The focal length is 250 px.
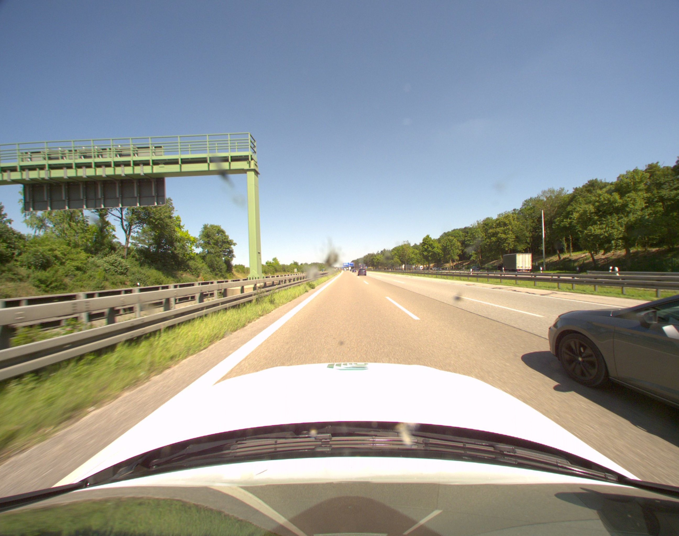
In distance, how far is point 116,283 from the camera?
95.3 feet

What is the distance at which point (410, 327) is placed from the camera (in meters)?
6.34

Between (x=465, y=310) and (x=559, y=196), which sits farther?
(x=559, y=196)

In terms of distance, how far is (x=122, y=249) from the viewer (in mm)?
34389

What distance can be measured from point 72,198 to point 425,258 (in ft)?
228

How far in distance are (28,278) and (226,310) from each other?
92.4ft

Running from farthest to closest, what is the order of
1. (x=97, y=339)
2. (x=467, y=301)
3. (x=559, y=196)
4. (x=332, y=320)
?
(x=559, y=196) → (x=467, y=301) → (x=332, y=320) → (x=97, y=339)

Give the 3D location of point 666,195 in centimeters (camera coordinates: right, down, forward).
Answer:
(4150, -909, 3271)

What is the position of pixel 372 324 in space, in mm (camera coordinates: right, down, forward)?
(741, 1512, 6725)

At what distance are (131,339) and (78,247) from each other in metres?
39.3

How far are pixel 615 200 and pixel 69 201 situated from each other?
179 ft

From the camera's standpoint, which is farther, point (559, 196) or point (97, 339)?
point (559, 196)

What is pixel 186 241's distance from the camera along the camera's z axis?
4357cm

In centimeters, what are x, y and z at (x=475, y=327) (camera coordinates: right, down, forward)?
(318, 146, 615)

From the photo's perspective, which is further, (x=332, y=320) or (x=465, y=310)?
(x=465, y=310)

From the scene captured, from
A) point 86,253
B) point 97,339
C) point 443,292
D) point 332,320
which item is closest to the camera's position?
point 97,339

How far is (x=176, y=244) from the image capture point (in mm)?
42109

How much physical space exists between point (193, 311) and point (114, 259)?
33.9 m

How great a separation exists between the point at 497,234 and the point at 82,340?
78.9 m

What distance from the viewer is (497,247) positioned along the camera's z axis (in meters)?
70.4

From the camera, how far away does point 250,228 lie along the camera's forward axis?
1318 cm

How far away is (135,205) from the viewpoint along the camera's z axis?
14.2 m

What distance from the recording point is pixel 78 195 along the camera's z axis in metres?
14.4
